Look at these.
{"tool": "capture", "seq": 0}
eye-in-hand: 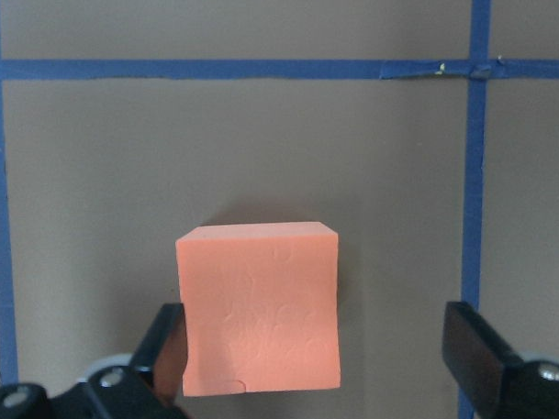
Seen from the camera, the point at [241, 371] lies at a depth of 6.3 in.
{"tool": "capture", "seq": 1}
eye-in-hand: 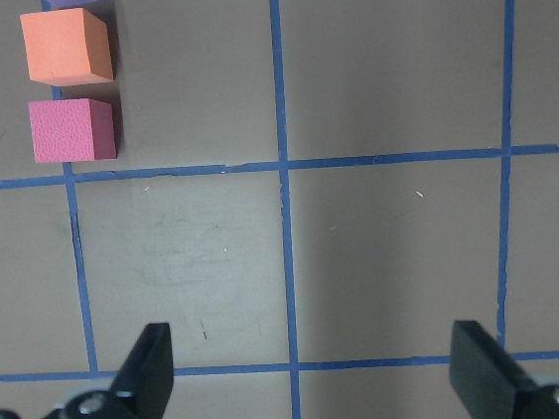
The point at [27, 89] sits 19.8 in from the camera.
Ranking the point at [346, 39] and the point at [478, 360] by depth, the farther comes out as the point at [346, 39].
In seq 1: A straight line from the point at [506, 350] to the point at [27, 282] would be 22.1 in long.
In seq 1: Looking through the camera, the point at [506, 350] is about 21.1 in away.
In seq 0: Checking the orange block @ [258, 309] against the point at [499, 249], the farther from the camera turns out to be the point at [499, 249].
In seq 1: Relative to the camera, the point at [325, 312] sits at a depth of 21.0 in.
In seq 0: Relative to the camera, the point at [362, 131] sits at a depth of 8.5 in.
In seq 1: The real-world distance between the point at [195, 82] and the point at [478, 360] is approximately 17.2 in.
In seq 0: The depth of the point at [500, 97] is 8.6 in.
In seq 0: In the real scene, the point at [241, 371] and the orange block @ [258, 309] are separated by 1.0 in, point to point.
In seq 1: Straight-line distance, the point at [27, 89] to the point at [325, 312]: 16.2 in.
